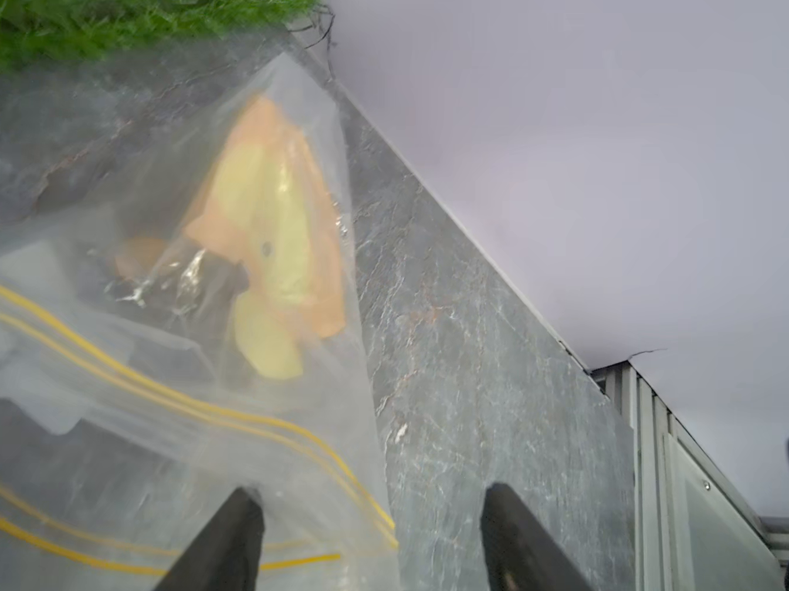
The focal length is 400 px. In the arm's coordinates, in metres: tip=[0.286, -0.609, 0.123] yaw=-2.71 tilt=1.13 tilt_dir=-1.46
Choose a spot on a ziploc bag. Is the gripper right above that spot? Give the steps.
Ziploc bag: pixel (56, 386)
Going straight down, the gripper lands at: (234, 525)
Offset right in the image ≈ -0.075 m
Offset up in the image ≈ 0.040 m
Image right, in the arm's axes = (cos(yaw), sin(yaw)) = (cos(-2.71), sin(-2.71)) = (-0.908, -0.418)
Image up, in the arm's axes = (-sin(yaw), cos(yaw)) = (0.418, -0.908)
Move = offset right · image right + offset up · image up = -0.075 · (-0.908, -0.418) + 0.040 · (0.418, -0.908) = (0.085, -0.005) m
Goal = tip + move = (0.286, -0.609) + (0.085, -0.005) = (0.371, -0.614) m
Length of the move = √(0.085² + (-0.005)²) = 0.085 m
Lined up (within 0.02 m)? 0.085 ≥ 0.02, so no
